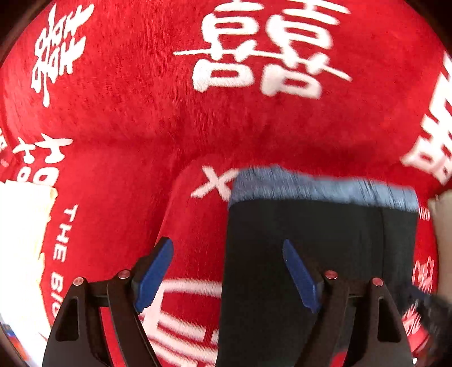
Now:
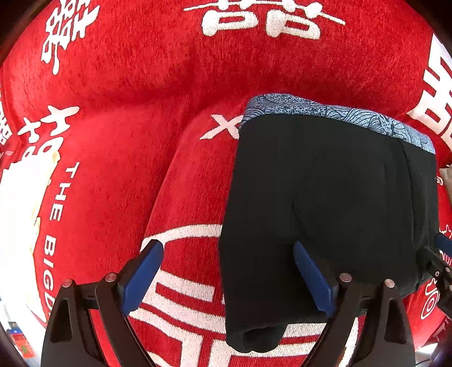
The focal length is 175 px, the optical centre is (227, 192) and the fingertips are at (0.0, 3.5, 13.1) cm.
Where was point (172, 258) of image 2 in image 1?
[170, 305]
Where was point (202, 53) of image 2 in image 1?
[192, 110]
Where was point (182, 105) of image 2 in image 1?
[172, 155]
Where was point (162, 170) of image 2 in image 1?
[155, 224]
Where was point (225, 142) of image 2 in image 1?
[215, 204]
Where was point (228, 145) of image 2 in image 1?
[218, 207]
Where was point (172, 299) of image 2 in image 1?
[172, 334]
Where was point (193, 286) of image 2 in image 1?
[189, 325]
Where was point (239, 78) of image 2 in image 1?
[230, 135]
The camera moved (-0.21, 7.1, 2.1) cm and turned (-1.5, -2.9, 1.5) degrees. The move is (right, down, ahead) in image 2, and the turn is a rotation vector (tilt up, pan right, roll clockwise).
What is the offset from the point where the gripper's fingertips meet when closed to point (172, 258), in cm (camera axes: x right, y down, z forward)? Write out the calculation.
In image 1: (170, 305)
Lens distortion: too large to triangulate
Depth by eye ≈ 16.6 cm
Right of the camera ≈ -5.7 cm
Down from the camera ≈ 6.9 cm
From the fingertips = (right, down, depth) - fingertips = (-5.7, 6.9, 16.6) - (0.0, 3.5, 13.1) = (-5.7, 3.4, 3.5) cm
Between the fingers? no
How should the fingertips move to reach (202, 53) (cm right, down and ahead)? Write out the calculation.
In image 1: (192, 110)
Lens distortion: too large to triangulate
Depth by eye ≈ 16.4 cm
Right of the camera ≈ -3.1 cm
Down from the camera ≈ -17.2 cm
From the fingertips = (right, down, depth) - fingertips = (-3.1, -17.2, 16.4) - (0.0, 3.5, 13.1) = (-3.1, -20.7, 3.3) cm
Between the fingers? no
